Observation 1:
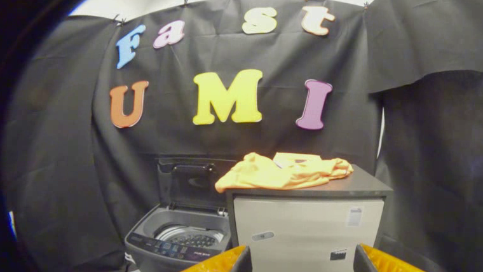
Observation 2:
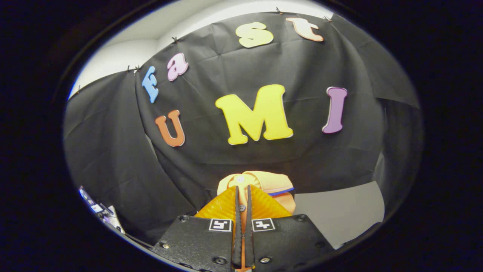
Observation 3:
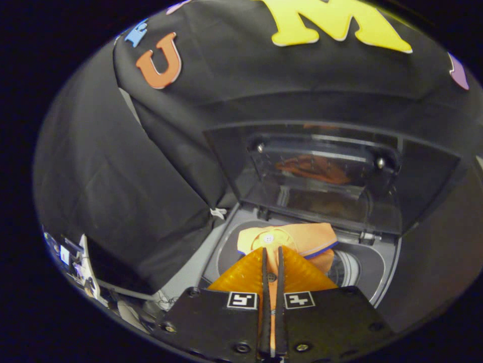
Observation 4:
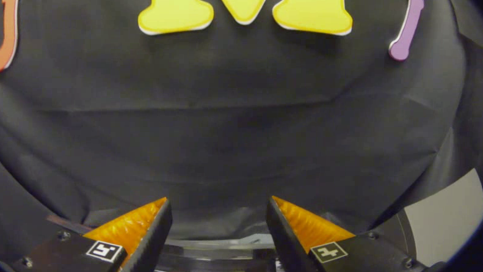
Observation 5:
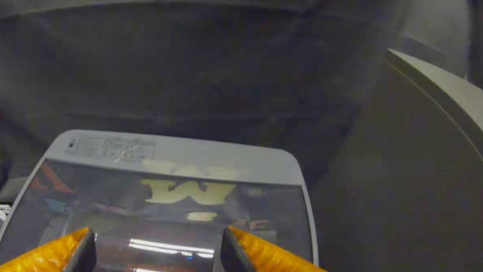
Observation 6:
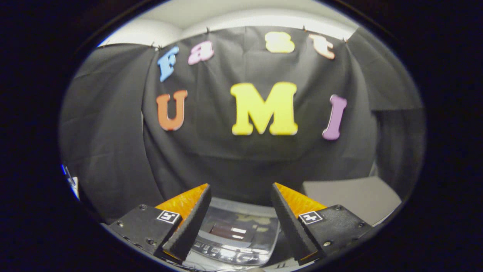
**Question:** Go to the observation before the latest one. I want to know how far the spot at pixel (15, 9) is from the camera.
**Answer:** Roughly 11.5 in.

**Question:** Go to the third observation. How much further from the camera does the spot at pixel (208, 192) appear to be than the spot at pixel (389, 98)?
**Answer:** Roughly 36.4 in.

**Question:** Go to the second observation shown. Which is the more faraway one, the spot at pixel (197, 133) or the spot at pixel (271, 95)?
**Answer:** The spot at pixel (197, 133).

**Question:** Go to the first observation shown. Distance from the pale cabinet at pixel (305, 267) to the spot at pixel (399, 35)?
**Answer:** Roughly 42.9 in.

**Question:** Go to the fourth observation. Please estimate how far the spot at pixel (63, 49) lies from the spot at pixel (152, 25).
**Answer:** Roughly 7.5 in.

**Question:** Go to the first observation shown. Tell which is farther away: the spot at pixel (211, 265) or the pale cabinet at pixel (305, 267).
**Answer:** The pale cabinet at pixel (305, 267).

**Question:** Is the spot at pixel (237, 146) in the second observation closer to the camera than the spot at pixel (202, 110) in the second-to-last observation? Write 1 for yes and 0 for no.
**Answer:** 0

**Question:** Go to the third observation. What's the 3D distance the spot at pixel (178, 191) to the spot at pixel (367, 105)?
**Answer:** Roughly 43.1 in.

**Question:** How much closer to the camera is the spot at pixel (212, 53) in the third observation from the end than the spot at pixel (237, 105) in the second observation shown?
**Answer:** 13.0 in.

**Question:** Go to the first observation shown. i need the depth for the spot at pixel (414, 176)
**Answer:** Roughly 24.9 in.

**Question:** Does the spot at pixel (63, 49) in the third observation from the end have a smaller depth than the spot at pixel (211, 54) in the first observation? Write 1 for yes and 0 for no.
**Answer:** 1

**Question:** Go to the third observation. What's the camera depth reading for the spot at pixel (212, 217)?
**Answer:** Roughly 52.0 in.

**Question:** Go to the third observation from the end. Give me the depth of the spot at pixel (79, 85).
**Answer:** Roughly 10.8 in.

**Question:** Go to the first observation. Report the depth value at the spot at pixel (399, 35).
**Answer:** Roughly 24.6 in.

